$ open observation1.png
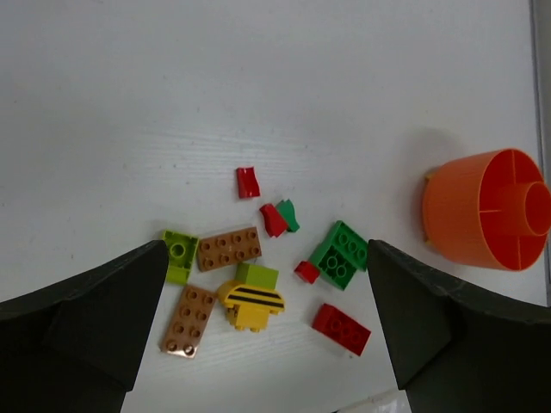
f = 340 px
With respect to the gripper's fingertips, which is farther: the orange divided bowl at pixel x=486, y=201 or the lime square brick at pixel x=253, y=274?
orange divided bowl
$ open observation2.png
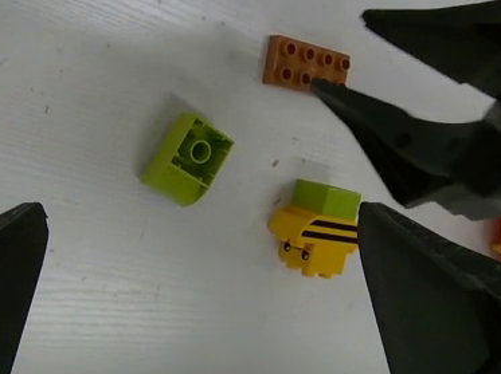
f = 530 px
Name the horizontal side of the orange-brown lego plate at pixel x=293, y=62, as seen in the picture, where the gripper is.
left
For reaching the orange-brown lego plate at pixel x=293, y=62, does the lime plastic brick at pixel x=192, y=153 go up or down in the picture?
up
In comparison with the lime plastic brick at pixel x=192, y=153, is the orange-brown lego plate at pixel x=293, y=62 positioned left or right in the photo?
right
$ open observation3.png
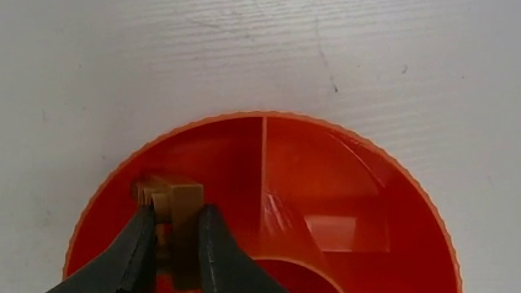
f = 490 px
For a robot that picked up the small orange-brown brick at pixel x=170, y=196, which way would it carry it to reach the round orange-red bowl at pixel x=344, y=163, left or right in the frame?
right
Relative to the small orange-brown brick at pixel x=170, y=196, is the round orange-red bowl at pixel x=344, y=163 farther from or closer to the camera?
farther
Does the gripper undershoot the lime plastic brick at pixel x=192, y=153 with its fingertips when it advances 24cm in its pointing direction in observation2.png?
No
